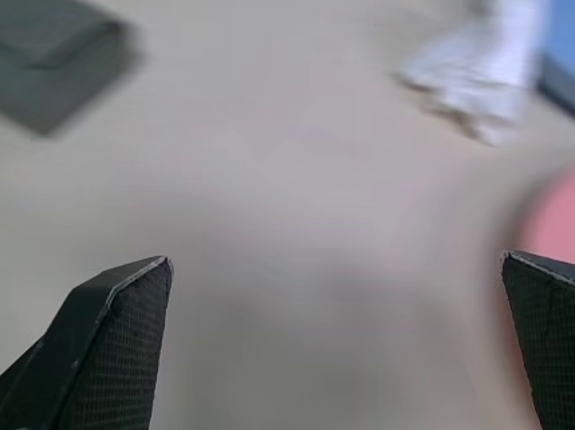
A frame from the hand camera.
<question>Say whether the spot at (44, 111) sits closer to the lens than the spot at (489, 83) does.
A. No B. Yes</question>
<answer>B</answer>
<question>Is the spot at (500, 0) or the spot at (24, 0) the nearer one?
A. the spot at (24, 0) B. the spot at (500, 0)</question>
<answer>A</answer>
<question>depth of the spot at (128, 75)
A. 96.0 centimetres B. 24.6 centimetres C. 48.6 centimetres D. 189.6 centimetres</question>
<answer>B</answer>
<question>Find the depth of the spot at (60, 145).
A. 21.5 centimetres B. 4.6 centimetres C. 2.1 centimetres D. 9.9 centimetres</question>
<answer>A</answer>
<question>I want to know how far the spot at (330, 267) is from the camera.
A. 11.4 centimetres B. 35.5 centimetres C. 20.1 centimetres D. 62.6 centimetres</question>
<answer>C</answer>
